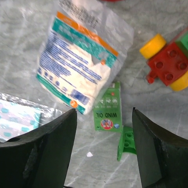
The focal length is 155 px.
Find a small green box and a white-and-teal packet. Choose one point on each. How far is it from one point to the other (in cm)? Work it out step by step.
Small green box: pixel (107, 111), depth ~ 18.6 cm
White-and-teal packet: pixel (75, 66), depth ~ 17.5 cm
Gap in the image plane ~ 6.3 cm
Depth gap = 18.6 - 17.5 = 1.1 cm
Total distance = sqrt(gap in the image plane**2 + depth gap**2) = sqrt(6.3**2 + 1.1**2) = 6.4 cm
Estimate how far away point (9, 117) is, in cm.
22.1
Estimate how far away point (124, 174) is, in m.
0.23
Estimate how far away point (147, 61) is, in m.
0.17
